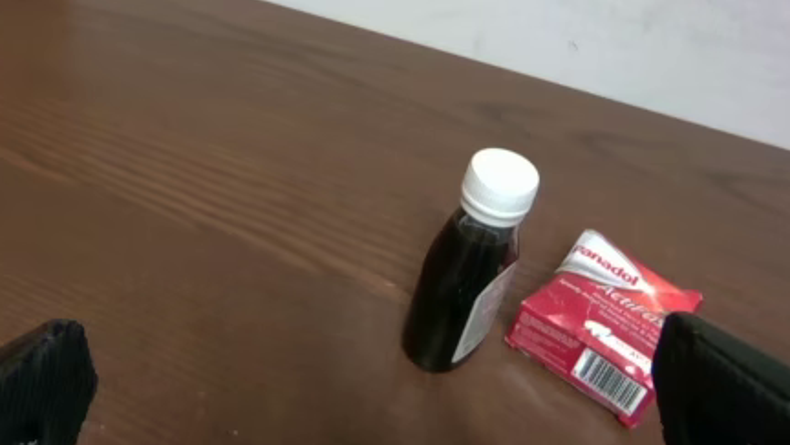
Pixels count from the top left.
the white cap depth (from camera): 24.0 cm.
the white cap near x=501, y=185 → the red box near x=602, y=325 length: 10.4 cm.
the white cap width: 2.9 cm.
